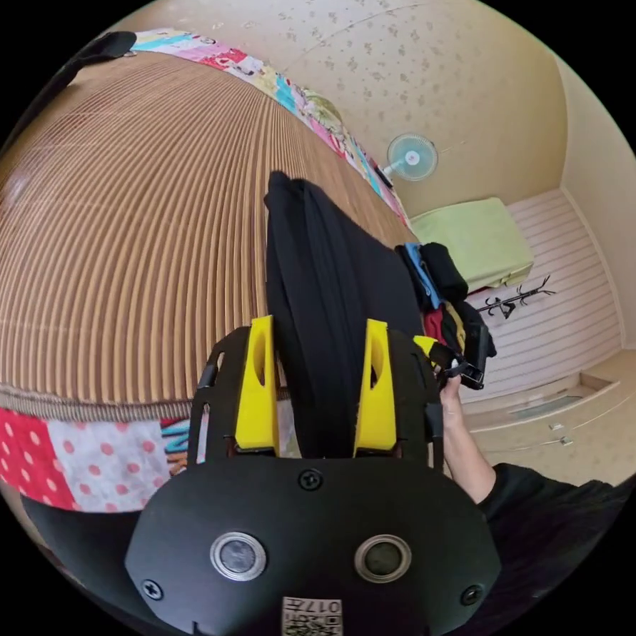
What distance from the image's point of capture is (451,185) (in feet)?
4.692

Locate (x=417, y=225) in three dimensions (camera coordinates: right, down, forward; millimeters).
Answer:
(1065, -1007, 1882)

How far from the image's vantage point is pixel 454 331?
623mm

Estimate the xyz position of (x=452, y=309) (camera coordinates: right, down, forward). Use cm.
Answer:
(51.4, -3.5, 66.4)

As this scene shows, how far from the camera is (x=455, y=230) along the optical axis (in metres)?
1.655

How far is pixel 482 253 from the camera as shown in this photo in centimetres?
149.3

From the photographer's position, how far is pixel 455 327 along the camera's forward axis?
0.628 m

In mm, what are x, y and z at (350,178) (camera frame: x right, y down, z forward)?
(98, -436, 534)

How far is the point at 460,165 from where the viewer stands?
3.893 feet

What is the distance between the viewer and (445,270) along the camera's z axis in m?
0.599

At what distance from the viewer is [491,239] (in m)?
1.443

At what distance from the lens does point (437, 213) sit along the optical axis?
5.749 feet
